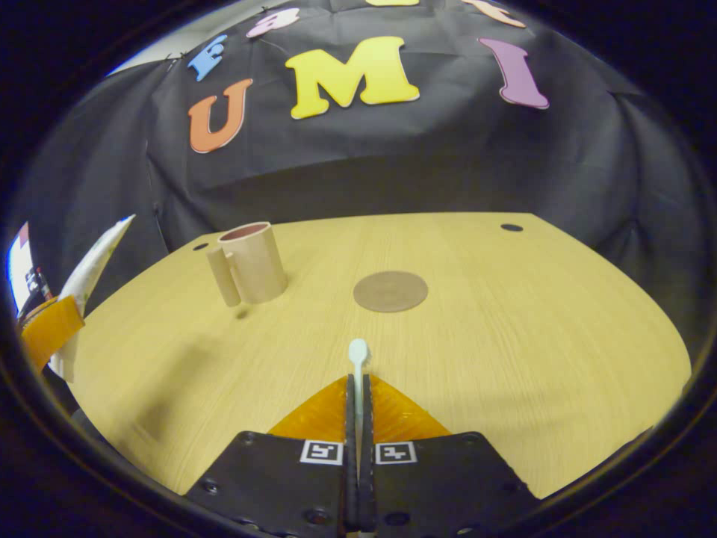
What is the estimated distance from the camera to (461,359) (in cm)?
17.8

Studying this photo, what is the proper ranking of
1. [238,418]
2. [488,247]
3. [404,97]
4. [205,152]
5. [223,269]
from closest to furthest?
[238,418] < [223,269] < [488,247] < [404,97] < [205,152]

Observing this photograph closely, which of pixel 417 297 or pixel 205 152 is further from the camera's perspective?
pixel 205 152

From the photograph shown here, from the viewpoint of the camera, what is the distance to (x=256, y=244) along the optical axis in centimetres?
27.1

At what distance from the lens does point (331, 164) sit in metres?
0.57

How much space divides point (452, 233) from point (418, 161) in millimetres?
233

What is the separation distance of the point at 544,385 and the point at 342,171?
629 millimetres

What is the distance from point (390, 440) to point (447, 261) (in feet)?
1.03

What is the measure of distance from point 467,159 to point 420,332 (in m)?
0.51

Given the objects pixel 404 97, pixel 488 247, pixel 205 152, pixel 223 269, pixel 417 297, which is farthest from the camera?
pixel 205 152

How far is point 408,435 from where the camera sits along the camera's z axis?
2.95 inches

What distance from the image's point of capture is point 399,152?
0.52 metres

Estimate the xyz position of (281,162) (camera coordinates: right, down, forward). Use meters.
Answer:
(-0.218, -0.340, 0.586)

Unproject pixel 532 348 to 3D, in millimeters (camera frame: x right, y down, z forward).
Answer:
(162, 83, 168)

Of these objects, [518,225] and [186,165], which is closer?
[518,225]

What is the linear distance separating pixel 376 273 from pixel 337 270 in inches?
2.42

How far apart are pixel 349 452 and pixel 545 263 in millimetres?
397

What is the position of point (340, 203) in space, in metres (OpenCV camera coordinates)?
(-0.048, -0.203, 0.630)

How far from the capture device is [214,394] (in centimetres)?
16.3

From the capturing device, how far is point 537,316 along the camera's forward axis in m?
0.20

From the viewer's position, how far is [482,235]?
43.2 cm

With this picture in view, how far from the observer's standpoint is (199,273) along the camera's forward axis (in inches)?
17.14

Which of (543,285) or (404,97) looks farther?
(404,97)
